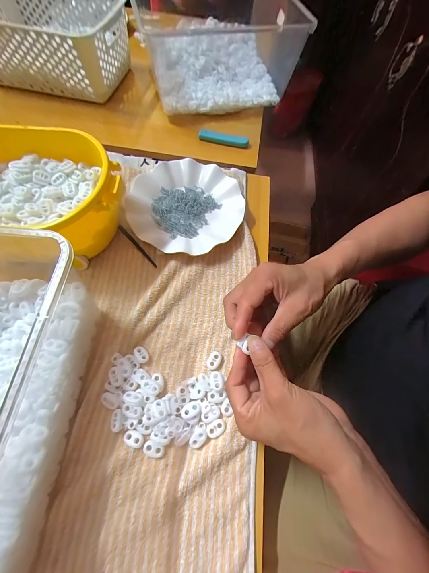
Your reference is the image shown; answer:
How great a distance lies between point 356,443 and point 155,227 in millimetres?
354

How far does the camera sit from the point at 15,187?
12.33 inches

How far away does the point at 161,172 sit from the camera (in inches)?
16.09

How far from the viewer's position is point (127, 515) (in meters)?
0.238

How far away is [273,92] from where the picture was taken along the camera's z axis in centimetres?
51.8

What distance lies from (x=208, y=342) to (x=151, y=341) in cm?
7.4

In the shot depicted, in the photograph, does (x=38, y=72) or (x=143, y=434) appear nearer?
(x=143, y=434)

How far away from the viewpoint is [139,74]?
0.570 m

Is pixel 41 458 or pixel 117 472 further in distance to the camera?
pixel 117 472

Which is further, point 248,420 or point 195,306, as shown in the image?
point 195,306

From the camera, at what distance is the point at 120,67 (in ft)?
1.680

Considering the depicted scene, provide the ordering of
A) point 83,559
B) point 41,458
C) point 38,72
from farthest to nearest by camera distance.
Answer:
point 38,72
point 83,559
point 41,458

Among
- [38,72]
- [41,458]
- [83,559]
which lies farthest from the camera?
[38,72]

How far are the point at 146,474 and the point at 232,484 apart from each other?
0.093 m

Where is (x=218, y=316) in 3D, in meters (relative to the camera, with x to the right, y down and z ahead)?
(0.005, 0.041, 0.329)

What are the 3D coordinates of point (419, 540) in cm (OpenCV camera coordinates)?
(16.3, 20.1, 18.8)

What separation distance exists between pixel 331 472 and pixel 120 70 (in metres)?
0.760

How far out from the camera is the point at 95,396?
0.275 meters

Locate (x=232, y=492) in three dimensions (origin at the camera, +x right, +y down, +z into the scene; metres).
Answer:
(0.018, 0.216, 0.251)

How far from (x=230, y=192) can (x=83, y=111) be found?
37.8 centimetres

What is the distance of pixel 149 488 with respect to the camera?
0.814 feet

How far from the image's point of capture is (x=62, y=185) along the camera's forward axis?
323 mm

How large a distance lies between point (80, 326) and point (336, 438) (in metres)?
0.258
